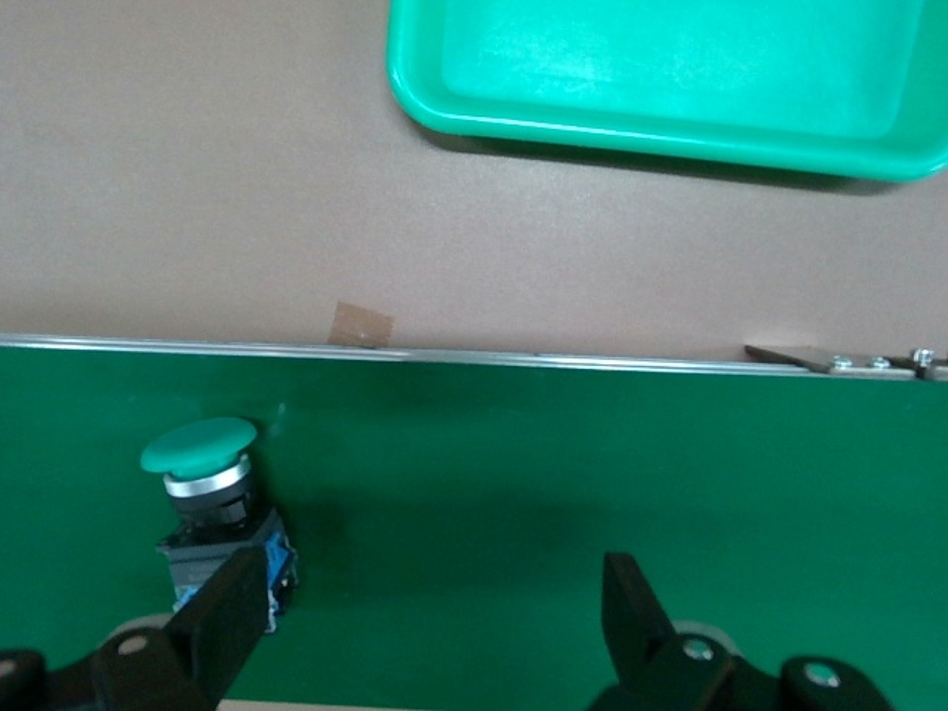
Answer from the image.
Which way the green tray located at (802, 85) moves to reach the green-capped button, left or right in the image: left.
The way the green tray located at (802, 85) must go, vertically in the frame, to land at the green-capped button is down.
